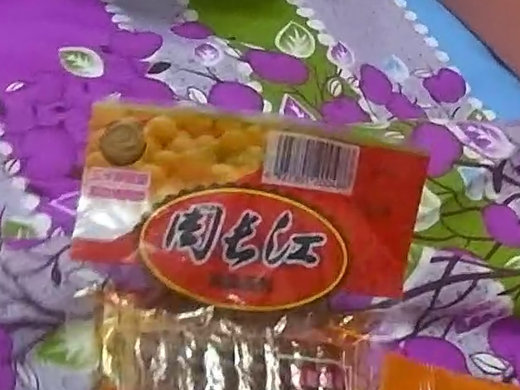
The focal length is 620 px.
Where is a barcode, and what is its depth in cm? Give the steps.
Position in the image: (294, 159)
Endpoints: (265, 156), (355, 168)
Apparent span = sqrt((355 - 265)**2 + (168 - 156)**2) = 91 px
True span ~ 2.5 cm
Distance = focal length * true span / apparent span = 620 * 2.5 / 91 = 17.0 cm
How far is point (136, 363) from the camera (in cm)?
15.8
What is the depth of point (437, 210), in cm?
20.6
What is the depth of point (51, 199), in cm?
19.0
